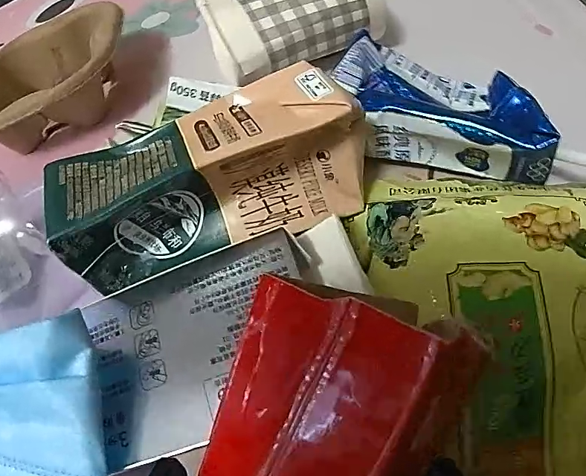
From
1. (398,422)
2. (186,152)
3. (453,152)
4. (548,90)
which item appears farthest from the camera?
(548,90)

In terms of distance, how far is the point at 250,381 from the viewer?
3.96 inches

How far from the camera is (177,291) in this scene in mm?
146

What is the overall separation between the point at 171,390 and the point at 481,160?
0.450 feet

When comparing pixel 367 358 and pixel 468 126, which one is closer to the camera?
pixel 367 358

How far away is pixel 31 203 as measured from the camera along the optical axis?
0.697 ft

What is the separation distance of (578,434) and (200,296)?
12.5 centimetres

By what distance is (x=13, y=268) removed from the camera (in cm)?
17.4

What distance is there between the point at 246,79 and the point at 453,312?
0.137 meters

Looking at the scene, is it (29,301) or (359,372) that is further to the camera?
(29,301)

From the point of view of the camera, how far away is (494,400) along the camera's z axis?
0.116 m

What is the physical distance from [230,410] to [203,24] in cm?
25.9

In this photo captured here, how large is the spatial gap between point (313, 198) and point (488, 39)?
180 millimetres

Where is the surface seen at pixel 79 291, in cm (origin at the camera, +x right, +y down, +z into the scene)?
(-9.0, 1.9, 17.9)

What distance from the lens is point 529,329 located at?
0.411 ft

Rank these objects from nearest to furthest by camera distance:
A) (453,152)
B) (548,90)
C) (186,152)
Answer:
(186,152) → (453,152) → (548,90)

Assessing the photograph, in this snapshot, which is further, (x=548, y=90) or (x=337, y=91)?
(x=548, y=90)

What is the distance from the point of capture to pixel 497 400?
0.116 m

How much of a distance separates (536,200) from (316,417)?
0.121 meters

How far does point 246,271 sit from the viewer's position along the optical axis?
146mm

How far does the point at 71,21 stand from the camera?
0.237 metres

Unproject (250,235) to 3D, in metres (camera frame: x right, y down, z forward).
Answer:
(-0.014, -0.001, 0.153)

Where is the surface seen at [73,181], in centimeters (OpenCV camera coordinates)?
(-7.2, -2.2, 14.0)
